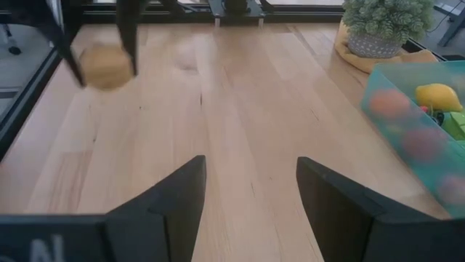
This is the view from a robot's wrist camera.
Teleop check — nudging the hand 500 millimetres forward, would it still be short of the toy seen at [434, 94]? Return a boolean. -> False
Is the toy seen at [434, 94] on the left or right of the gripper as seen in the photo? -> right
